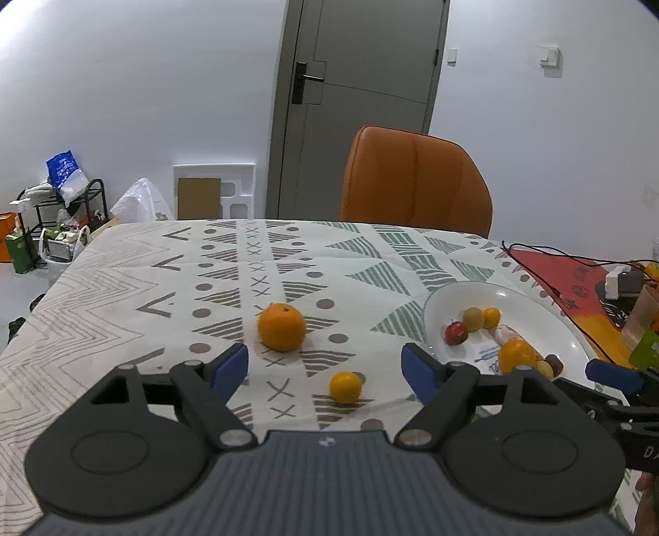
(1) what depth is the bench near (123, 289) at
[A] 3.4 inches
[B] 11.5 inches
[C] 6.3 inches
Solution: [B] 11.5 inches
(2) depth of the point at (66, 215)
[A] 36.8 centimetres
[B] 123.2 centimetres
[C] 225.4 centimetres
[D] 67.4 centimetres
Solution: [B] 123.2 centimetres
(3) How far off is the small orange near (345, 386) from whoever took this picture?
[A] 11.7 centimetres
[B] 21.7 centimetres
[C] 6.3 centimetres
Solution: [B] 21.7 centimetres
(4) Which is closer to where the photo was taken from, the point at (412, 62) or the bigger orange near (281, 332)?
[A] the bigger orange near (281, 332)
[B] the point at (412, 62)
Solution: [A] the bigger orange near (281, 332)
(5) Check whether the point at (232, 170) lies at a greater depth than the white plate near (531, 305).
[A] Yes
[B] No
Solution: [A] Yes
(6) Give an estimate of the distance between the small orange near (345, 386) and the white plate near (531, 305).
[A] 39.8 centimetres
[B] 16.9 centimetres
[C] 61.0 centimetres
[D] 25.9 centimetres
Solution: [D] 25.9 centimetres
